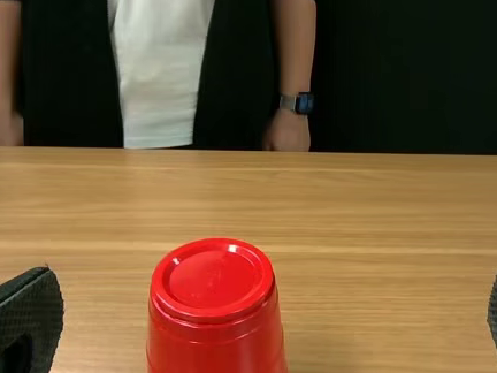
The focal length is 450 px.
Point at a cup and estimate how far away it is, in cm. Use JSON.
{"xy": [215, 332], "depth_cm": 20.1}
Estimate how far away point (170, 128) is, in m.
0.70
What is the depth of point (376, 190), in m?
0.55
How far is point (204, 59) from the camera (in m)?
0.68
